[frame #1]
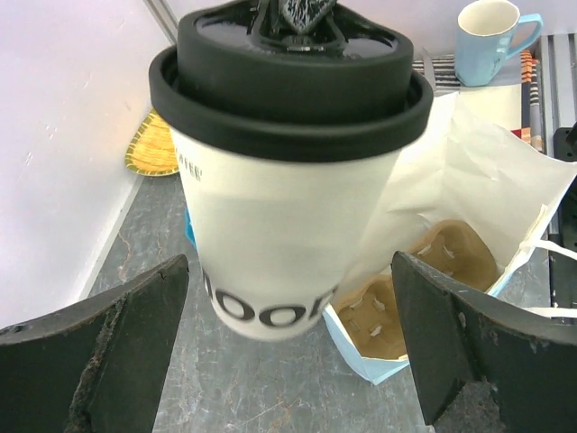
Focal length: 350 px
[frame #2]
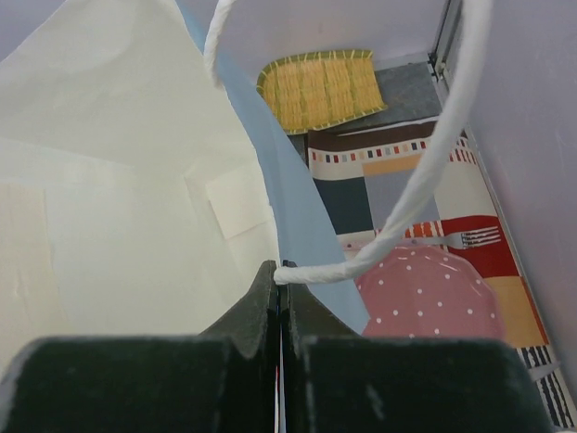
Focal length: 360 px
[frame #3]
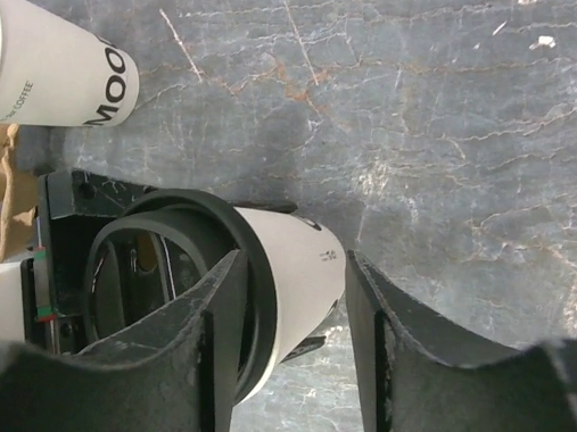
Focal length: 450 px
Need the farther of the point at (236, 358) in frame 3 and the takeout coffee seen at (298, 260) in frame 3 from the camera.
the takeout coffee seen at (298, 260) in frame 3
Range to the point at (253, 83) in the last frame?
roughly 28.8 cm
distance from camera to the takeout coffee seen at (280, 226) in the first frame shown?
roughly 10.6 cm
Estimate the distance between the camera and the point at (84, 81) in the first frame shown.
roughly 61.6 cm
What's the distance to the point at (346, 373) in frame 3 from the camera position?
roughly 26.6 cm
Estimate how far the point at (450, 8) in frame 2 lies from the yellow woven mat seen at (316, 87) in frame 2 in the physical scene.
roughly 24.5 cm
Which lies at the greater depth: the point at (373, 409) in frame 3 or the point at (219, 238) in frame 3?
the point at (219, 238) in frame 3
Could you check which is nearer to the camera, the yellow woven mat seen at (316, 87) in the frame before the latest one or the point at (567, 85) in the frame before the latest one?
the point at (567, 85) in the frame before the latest one
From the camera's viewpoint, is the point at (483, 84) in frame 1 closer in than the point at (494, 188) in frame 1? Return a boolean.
false
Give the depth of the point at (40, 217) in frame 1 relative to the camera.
roughly 57.0 cm
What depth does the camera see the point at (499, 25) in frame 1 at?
roughly 53.8 cm
